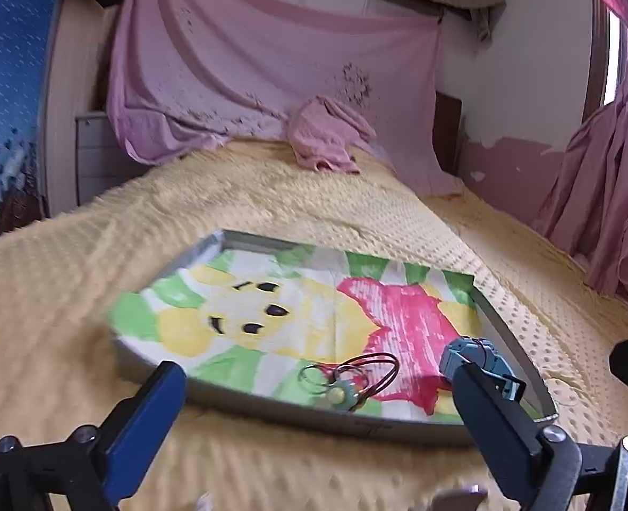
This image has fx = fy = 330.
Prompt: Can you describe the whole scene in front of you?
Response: A shallow grey-sided tray with a colourful cartoon picture inside sits on a bed with a textured yellowish cover. A small motor-like part with wires and a blue-grey object lie in the tray. Pink cloth hangs at the head of the bed, and a pink curtain hangs on the right.

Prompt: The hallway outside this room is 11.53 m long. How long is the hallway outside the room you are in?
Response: The hallway is 11.53 m long.

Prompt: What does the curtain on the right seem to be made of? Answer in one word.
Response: Fabric

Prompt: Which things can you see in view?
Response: I can see a tray with a cartoon picture, a small part with wires, a blue-grey object, a bed with a yellowish cover, pink cloths, a pink curtain and two gripper fingers.

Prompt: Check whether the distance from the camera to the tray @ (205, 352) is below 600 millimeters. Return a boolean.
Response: true

